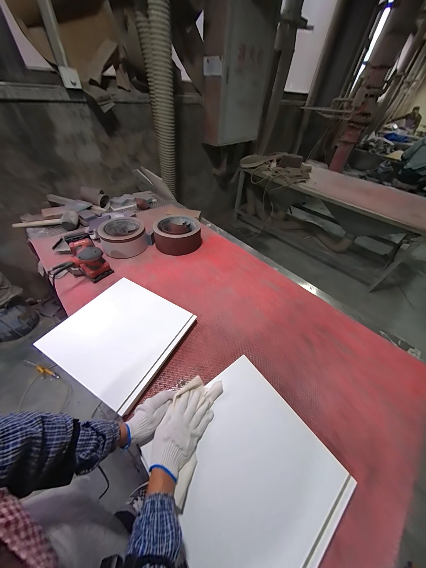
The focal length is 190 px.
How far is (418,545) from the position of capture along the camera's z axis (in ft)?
2.789

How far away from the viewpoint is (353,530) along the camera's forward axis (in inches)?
16.27

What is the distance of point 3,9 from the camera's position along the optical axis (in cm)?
73.7

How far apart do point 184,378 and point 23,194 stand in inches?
61.16

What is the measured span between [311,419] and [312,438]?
82 mm

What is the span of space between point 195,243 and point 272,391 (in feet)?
2.531

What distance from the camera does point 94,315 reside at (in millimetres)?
696

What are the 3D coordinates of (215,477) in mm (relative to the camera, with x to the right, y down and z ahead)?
(6, 471, 463)

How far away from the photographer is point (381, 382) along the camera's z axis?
1.937 ft

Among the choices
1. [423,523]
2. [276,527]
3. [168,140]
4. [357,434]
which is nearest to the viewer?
[276,527]

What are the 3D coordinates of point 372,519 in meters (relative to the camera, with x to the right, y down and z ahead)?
(0.351, 0.519, 0.419)

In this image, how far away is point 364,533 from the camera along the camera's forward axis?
0.409 meters

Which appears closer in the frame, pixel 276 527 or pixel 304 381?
pixel 276 527

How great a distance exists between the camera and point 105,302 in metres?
0.738

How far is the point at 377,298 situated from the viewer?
5.932 feet

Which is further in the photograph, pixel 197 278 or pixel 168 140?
pixel 168 140

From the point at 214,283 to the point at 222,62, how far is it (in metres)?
2.172

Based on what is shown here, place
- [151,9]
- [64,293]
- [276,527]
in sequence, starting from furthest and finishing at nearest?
1. [151,9]
2. [64,293]
3. [276,527]

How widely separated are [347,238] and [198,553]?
2660mm

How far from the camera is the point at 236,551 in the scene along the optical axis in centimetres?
37.2

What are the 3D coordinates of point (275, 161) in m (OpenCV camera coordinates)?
(0.788, -1.536, 2.376)

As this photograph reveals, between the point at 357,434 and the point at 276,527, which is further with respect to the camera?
the point at 357,434

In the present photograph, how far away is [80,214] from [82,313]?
2.587 ft
